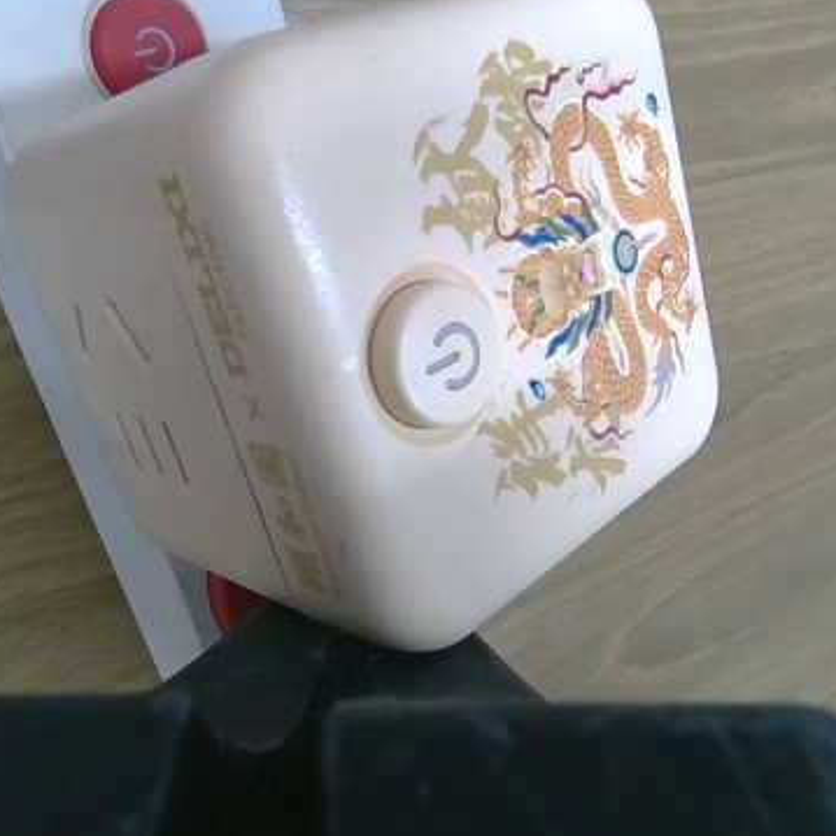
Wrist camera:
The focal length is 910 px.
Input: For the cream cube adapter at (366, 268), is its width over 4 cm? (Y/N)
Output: Y
